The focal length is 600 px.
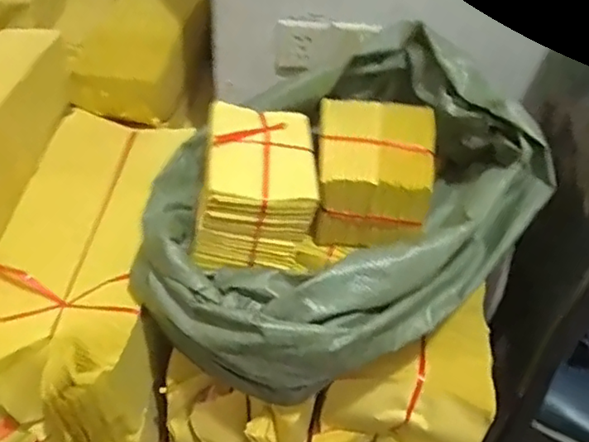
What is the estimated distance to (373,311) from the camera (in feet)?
2.310

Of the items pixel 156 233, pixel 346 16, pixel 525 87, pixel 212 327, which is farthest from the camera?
pixel 525 87

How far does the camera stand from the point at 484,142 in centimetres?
82.8

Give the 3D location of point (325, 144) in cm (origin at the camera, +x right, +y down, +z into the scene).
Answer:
(3.9, -9.7, 76.7)

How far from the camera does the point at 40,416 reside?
82.9 centimetres

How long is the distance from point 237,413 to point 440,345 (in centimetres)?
32.0

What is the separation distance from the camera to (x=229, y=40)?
1.031 meters

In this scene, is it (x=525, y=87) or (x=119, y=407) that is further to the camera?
(x=525, y=87)

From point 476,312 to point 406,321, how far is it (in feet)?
0.875

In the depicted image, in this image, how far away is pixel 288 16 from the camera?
98.6 cm

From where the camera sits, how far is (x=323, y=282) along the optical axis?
0.691 meters

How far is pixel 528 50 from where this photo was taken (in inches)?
40.37

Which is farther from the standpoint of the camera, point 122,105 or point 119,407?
point 122,105

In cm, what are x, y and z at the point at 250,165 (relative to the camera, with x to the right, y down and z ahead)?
(-5.2, -6.4, 70.4)

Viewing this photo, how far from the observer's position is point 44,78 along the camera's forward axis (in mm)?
997

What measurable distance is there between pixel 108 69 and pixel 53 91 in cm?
14.7

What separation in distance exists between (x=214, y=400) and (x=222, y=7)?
63.0cm

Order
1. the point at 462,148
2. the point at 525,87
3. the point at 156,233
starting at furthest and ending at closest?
the point at 525,87 > the point at 462,148 > the point at 156,233

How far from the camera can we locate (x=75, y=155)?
1.055 metres

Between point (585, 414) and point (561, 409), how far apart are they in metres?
0.040

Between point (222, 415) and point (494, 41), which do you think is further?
point (494, 41)

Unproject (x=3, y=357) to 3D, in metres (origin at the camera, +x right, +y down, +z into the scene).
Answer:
(-0.370, 0.174, 0.769)

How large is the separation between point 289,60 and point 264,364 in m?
0.551
